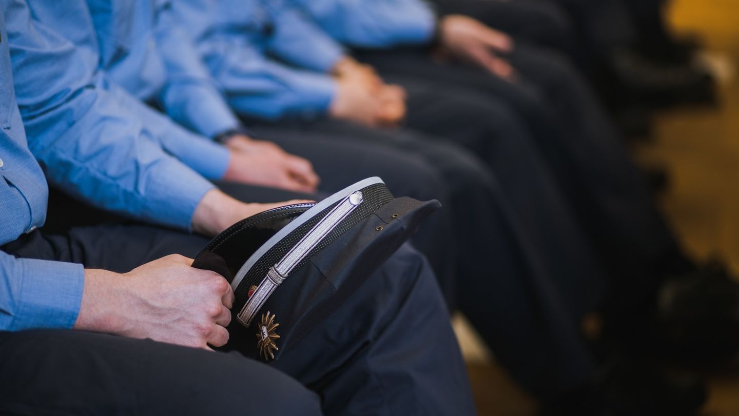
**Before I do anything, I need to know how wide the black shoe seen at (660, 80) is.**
Roughly 0.10 meters.

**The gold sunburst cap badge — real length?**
Roughly 0.05 meters.

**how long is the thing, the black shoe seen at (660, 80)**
Roughly 0.26 meters.

